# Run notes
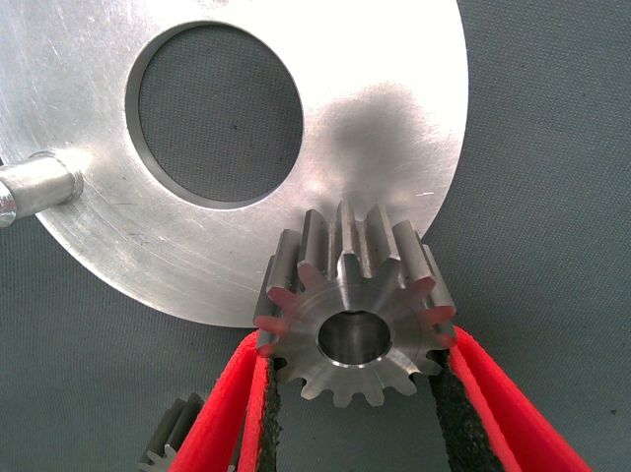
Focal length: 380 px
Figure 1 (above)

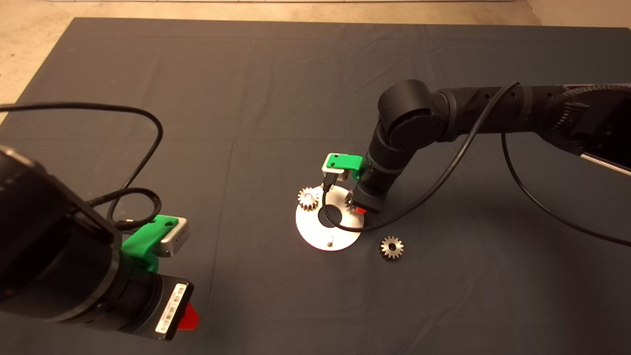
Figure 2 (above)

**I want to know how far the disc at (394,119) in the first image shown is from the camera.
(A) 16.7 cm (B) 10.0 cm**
(B)

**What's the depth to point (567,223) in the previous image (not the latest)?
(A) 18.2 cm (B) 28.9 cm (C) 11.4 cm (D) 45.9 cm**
(C)

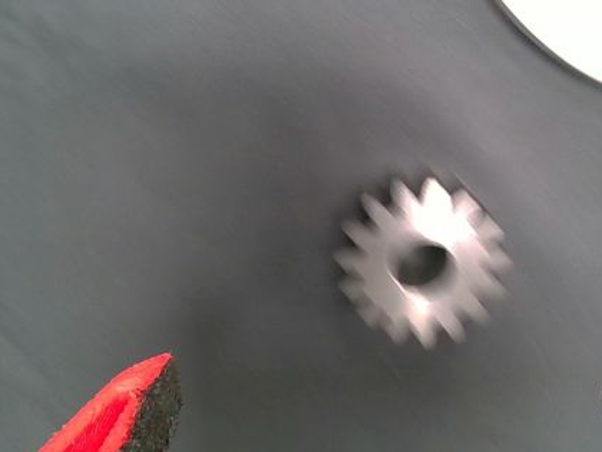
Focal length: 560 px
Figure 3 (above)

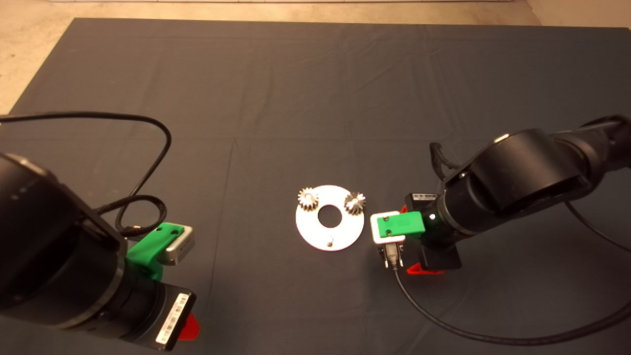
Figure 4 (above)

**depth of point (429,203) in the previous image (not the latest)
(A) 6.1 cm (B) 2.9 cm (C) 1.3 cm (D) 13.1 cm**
(D)

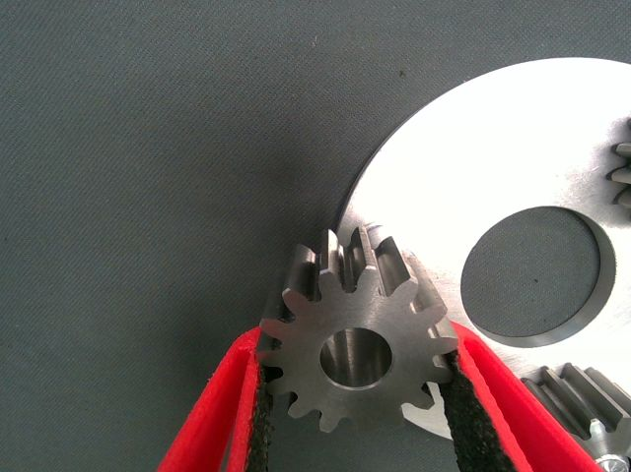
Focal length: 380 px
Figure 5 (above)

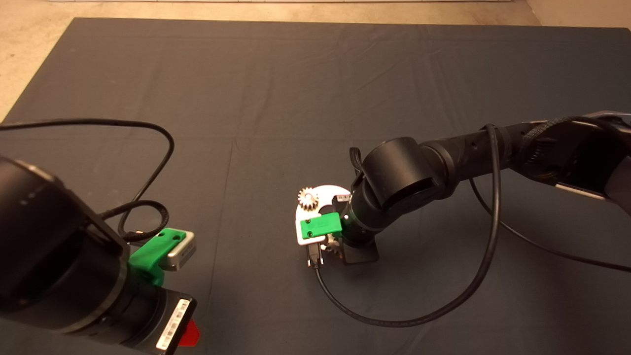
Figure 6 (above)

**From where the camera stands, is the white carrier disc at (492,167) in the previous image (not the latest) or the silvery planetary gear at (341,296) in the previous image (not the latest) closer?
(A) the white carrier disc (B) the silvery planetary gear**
(B)

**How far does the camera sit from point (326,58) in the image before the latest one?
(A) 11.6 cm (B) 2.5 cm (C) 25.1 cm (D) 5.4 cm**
(A)

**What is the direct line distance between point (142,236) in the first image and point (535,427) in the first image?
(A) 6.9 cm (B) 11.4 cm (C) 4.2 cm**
(B)

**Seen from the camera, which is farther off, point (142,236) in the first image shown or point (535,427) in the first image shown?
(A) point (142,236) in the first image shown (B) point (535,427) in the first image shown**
(A)

